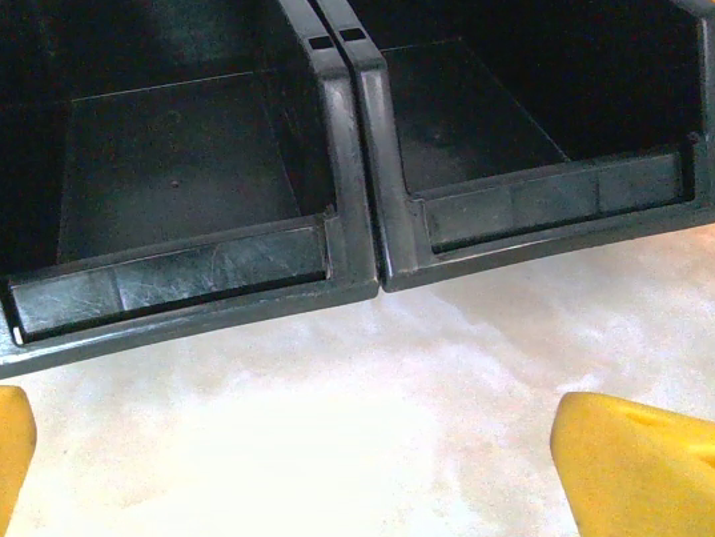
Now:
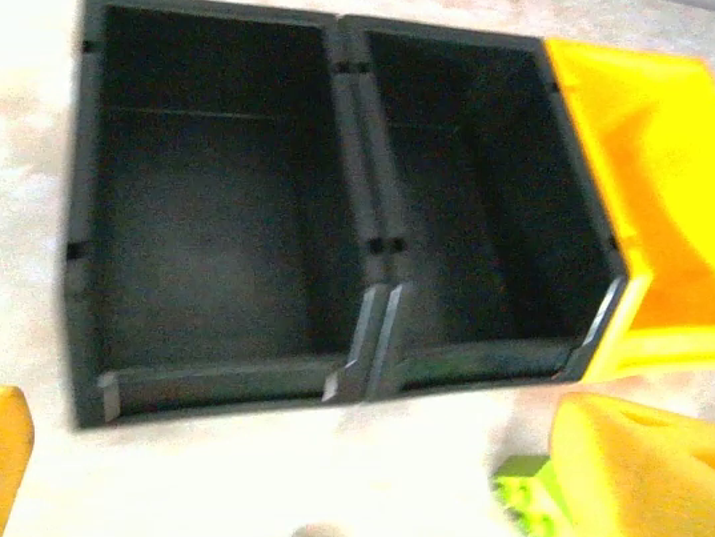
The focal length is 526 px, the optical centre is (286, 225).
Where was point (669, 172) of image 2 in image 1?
out of view
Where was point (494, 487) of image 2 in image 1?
out of view
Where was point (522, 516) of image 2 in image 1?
out of view
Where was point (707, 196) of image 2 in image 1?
out of view
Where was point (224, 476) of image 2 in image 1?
out of view
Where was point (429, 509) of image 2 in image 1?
out of view
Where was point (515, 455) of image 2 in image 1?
out of view
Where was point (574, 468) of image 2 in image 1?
on the gripper
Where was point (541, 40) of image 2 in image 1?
out of view
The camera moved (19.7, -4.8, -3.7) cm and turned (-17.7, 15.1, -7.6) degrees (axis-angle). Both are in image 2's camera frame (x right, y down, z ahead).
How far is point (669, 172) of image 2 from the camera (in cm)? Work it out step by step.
Match in image 1: out of view, so can't triangulate
Estimated depth ≈ 33.0 cm
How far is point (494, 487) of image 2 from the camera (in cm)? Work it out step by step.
Match in image 1: out of view, so can't triangulate
Estimated depth ≈ 26.1 cm
